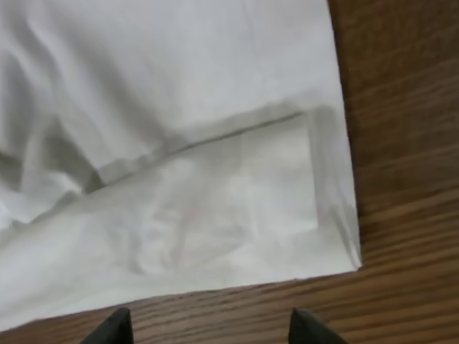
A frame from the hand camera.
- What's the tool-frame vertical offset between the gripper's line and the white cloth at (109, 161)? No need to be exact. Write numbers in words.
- Up: seventeen millimetres
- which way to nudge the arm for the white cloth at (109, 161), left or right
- Left
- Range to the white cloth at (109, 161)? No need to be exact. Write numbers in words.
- One hundred sixty-two millimetres
